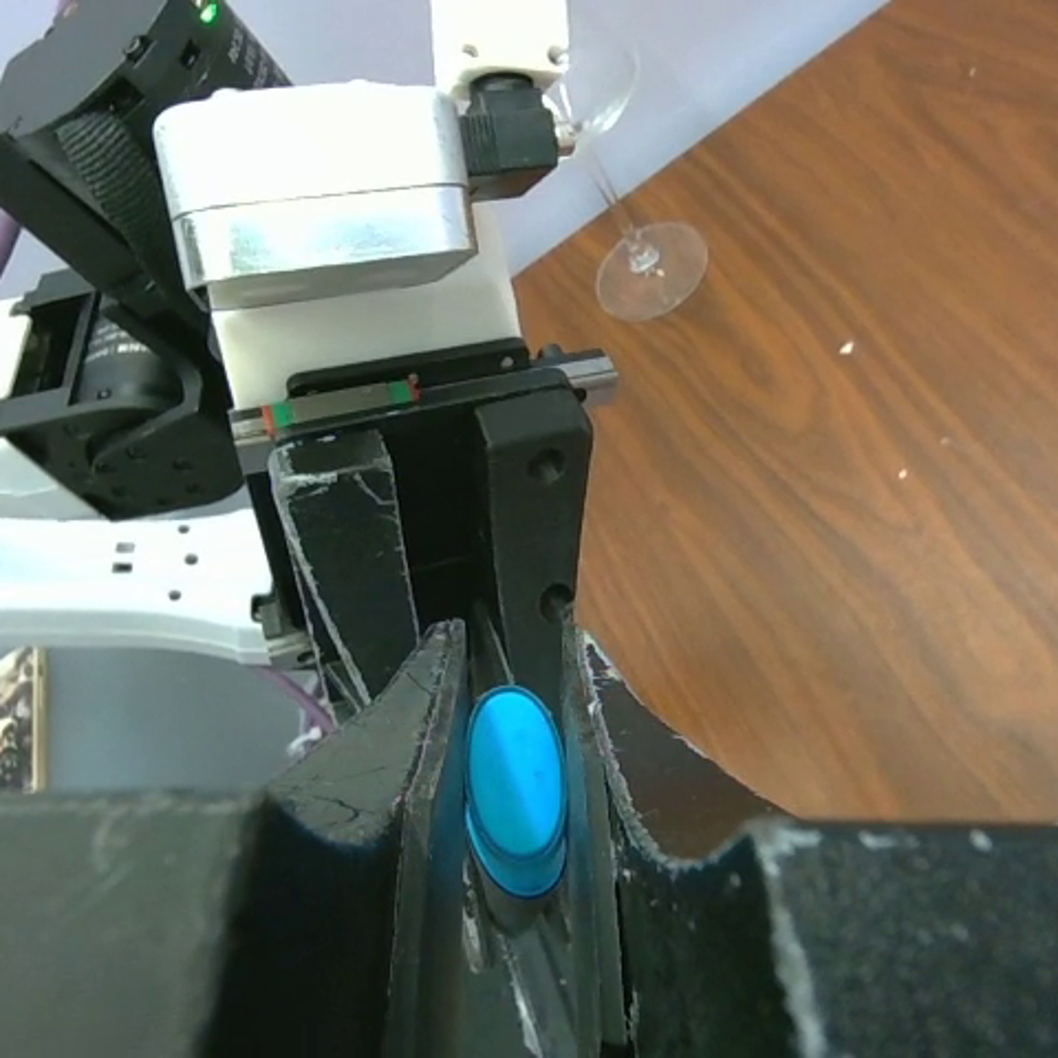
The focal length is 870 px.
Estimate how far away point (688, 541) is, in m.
0.49
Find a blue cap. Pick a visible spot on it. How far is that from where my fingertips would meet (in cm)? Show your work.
Where the fingertips would meet: at (516, 647), depth ~ 14.9 cm
Blue cap: at (514, 743), depth ~ 12.7 cm
Ahead = object depth - fingertip depth = 12.7 - 14.9 = -2.2 cm
Right of the fingertips ~ 0.0 cm
Down from the fingertips ~ 1.1 cm
Straight-line distance = sqrt(ahead**2 + right**2 + down**2) = sqrt((-2.2)**2 + 0.0**2 + 1.1**2) = 2.5 cm
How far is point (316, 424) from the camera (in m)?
0.16
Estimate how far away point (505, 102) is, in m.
0.13
